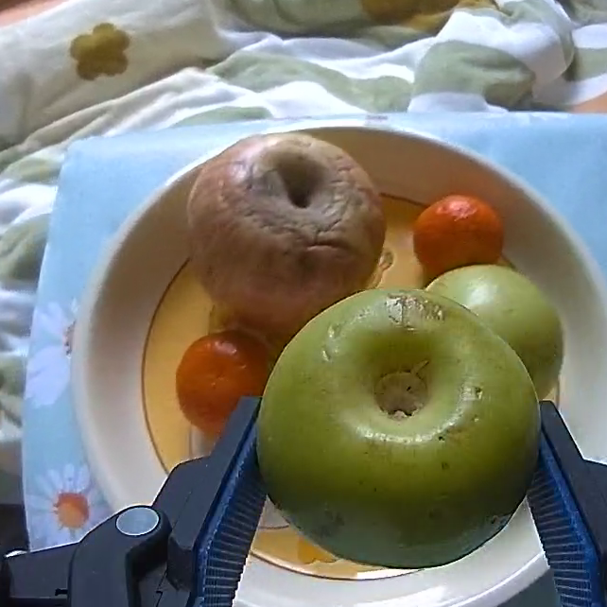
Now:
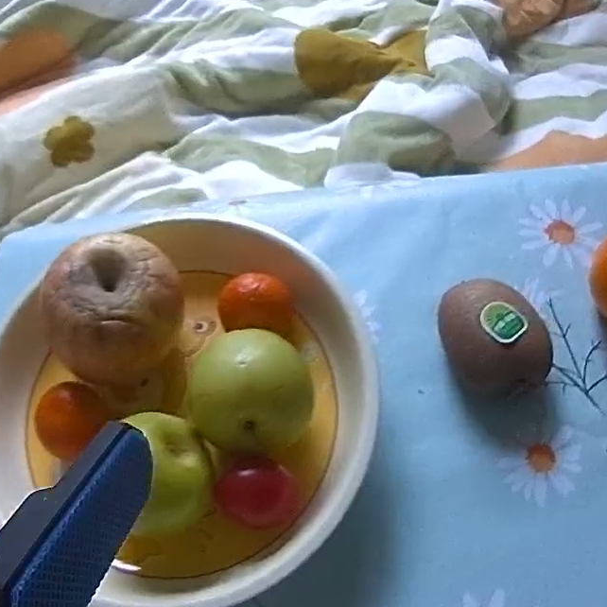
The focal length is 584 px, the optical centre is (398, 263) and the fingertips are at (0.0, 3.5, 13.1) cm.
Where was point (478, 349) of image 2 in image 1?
out of view
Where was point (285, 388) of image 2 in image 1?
[539, 332]
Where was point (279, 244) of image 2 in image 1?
[478, 165]
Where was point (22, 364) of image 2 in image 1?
[132, 304]
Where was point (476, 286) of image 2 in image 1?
out of view
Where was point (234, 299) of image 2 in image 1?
[448, 226]
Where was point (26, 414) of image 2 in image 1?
[141, 366]
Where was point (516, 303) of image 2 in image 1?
out of view
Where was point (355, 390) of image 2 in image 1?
[593, 336]
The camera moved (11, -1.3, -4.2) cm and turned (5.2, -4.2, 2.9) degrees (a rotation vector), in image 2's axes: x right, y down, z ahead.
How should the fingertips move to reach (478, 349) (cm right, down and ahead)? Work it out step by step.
Match in image 1: out of view, so can't triangulate
Estimated depth ≈ 25.9 cm
Right of the camera = (x − centre x) × depth ÷ focal length = (478 − 398) × 25.9 ÷ 584 = 3.5 cm
Down from the camera = (y − centre y) × depth ÷ focal length = (349 − 263) × 25.9 ÷ 584 = 3.8 cm
From the fingertips = (right, down, depth) − fingertips = (3.5, 3.8, 25.9) − (0.0, 3.5, 13.1) = (3.5, 0.3, 12.8) cm
Between the fingers? no
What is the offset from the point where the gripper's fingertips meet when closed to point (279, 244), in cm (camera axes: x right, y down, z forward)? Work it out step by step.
Match in image 1: (478, 165)
Lens distortion: small
With the camera's turn undone = (478, 165) rotated by (-5.2, 4.2, -2.9) degrees = (517, 213)
Parallax in x = 517 − 279 = 238 px
Pixels from centre = 517 − 398 = 119 px
Depth = (focal length × move right − pixels from centre × move ahead) ÷ parallax = (584 × 11 − 119 × (-4.2)) ÷ 238 = (6424 − (-499.8)) ÷ 238 = 6923.8 ÷ 238 = 29.1 cm
Right of the camera = (x − centre x) × depth ÷ focal length = (279 − 398) × 29.1 ÷ 584 = -5.9 cm
Down from the camera = (y − centre y) × depth ÷ focal length = (244 − 263) × 29.1 ÷ 584 = -0.9 cm
From the fingertips = (right, down, depth) − fingertips = (-5.9, -0.9, 29.1) − (0.0, 3.5, 13.1) = (-5.9, -4.4, 16.0) cm
Between the fingers? no
